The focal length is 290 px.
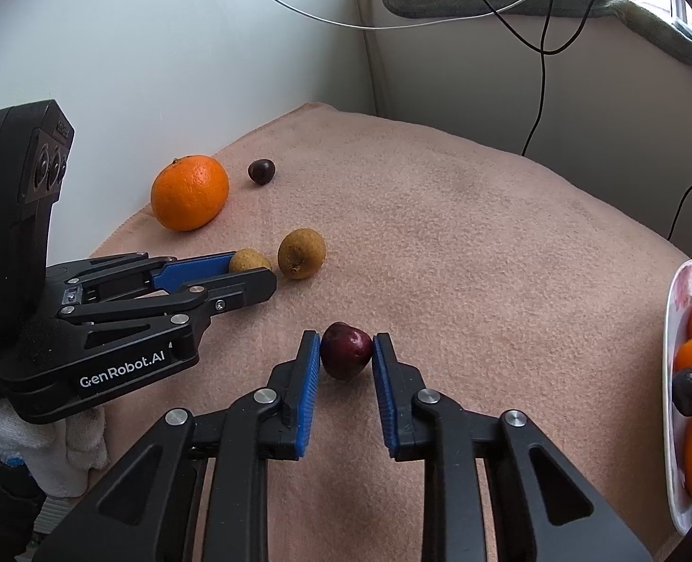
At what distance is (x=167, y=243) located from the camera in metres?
0.22

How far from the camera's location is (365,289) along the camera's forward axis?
0.520ft

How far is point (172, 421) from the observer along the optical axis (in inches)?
2.46

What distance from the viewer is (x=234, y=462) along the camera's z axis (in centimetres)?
5.4

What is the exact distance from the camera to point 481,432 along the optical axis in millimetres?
68

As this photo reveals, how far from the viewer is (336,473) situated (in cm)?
10.4

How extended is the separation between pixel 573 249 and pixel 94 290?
28.3cm

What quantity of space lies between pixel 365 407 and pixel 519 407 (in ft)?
0.23

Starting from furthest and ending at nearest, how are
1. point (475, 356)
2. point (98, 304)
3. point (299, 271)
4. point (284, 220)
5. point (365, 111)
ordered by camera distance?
point (365, 111), point (284, 220), point (299, 271), point (475, 356), point (98, 304)

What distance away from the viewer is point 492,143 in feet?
1.09

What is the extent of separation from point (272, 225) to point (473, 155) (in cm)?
17.4

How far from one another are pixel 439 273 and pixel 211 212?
0.587ft

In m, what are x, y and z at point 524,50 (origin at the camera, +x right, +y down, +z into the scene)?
(0.206, -0.259, 0.204)

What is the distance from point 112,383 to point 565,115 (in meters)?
0.43

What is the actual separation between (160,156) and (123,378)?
0.26m

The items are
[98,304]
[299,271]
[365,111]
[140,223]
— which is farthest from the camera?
[365,111]

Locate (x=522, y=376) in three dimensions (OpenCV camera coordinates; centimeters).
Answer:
(8.2, 4.6, 11.3)

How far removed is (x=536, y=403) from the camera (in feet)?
0.34

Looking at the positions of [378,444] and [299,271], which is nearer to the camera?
[378,444]

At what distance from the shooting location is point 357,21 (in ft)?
1.01

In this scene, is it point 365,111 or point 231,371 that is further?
point 365,111

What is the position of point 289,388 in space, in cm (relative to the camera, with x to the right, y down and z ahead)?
(-1.7, 3.3, 8.3)

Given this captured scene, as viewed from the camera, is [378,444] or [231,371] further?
[231,371]
